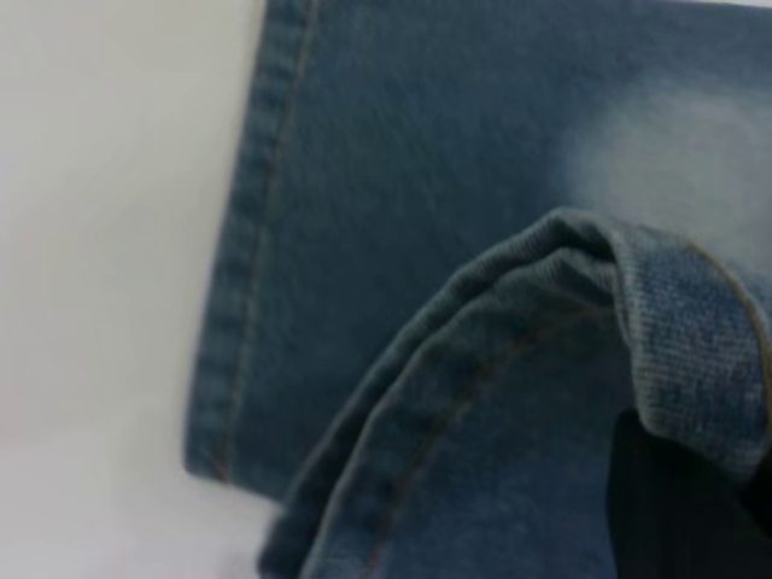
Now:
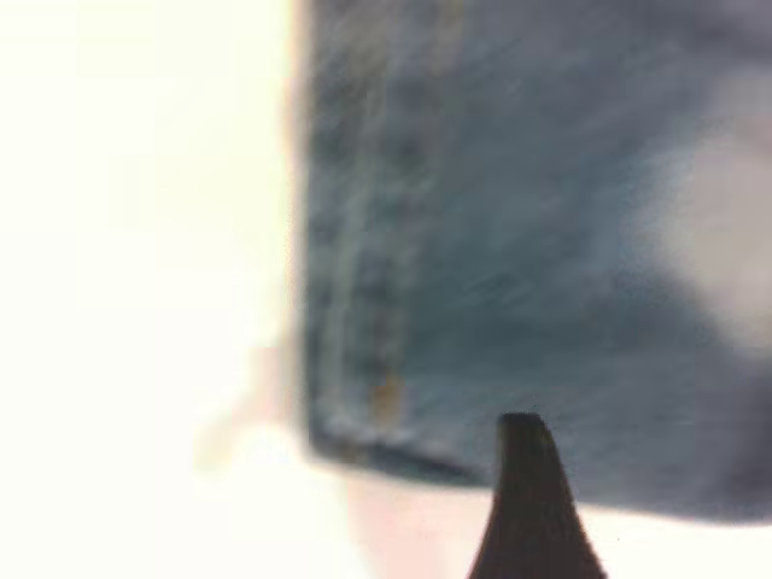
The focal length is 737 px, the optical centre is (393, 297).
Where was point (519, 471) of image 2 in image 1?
on the gripper
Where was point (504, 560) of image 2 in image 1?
on the gripper
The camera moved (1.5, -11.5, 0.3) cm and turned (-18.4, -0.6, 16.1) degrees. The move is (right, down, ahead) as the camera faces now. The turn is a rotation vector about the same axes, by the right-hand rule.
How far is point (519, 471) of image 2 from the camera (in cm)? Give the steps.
Same point in image 1: it moves with the camera, so can't triangulate
Depth ≈ 10.4 cm
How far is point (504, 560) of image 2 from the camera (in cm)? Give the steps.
Same point in image 1: it moves with the camera, so can't triangulate
Depth ≈ 8.4 cm
